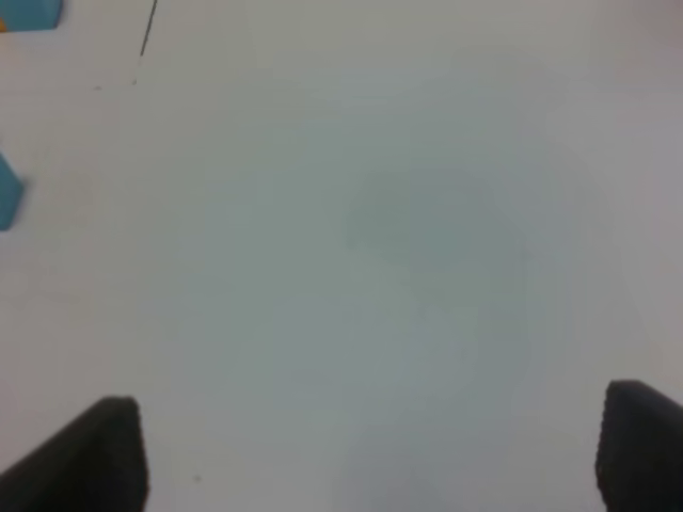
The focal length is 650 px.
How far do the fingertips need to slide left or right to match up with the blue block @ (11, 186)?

left by 8.6 inches

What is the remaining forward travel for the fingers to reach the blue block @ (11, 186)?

about 13.3 inches

